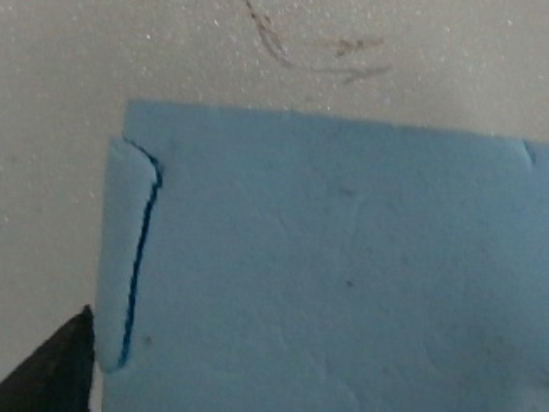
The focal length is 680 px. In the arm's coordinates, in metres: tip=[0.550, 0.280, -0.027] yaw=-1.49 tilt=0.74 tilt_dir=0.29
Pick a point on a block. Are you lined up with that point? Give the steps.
Block: pixel (350, 348)
Where the gripper would land if lowered vertically: (319, 322)
Gap right in the image: about 0.006 m
Gap up in the image: about -0.002 m
Image right, in the arm's axes = (cos(yaw), sin(yaw)) = (cos(-1.49), sin(-1.49)) = (0.081, -0.997)
Image up, in the arm's axes = (-sin(yaw), cos(yaw)) = (0.997, 0.081)
Move = gap right * image right + gap up * image up = 0.006 * (0.081, -0.997) + (-0.002) * (0.997, 0.081) = (-0.002, -0.006) m
Goal = tip + move = (0.550, 0.280) + (-0.002, -0.006) = (0.548, 0.274) m
Length of the move = sqrt((-0.002)^2 + (-0.006)^2) = 0.006 m
Lined up (within 0.02 m)? 0.006 < 0.02, so yes
